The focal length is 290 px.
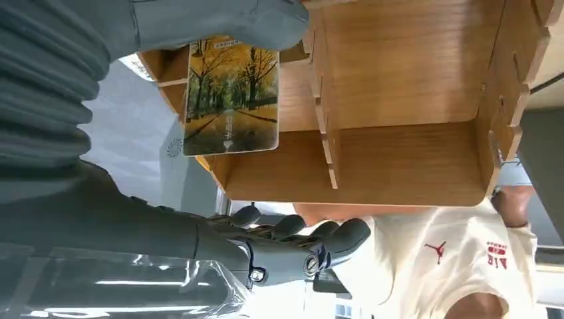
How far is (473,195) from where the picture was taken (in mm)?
205

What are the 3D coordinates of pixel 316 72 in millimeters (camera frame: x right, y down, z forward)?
(20, -52, 168)

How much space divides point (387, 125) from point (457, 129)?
0.175ft

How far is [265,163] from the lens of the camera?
26.8 centimetres

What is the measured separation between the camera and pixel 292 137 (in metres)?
0.27

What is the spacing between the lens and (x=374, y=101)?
233 mm

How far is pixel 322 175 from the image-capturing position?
0.811ft

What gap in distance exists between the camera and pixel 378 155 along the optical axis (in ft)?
0.79

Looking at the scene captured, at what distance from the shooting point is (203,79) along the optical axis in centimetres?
16.4

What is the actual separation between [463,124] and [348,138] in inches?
3.58

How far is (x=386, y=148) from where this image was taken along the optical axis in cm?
24.1

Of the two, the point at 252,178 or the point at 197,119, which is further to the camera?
the point at 252,178

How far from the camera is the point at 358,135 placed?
253 millimetres

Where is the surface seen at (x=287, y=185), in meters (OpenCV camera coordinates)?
(0.005, 0.021, 0.253)

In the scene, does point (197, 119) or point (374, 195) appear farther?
point (374, 195)

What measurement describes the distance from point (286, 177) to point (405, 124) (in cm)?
11.2

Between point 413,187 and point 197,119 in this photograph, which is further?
point 413,187

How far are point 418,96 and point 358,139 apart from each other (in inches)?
2.30

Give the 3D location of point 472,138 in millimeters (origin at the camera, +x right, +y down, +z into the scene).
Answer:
(148, -18, 223)

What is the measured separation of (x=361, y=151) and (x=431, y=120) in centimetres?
6.2

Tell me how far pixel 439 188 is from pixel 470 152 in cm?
3.8
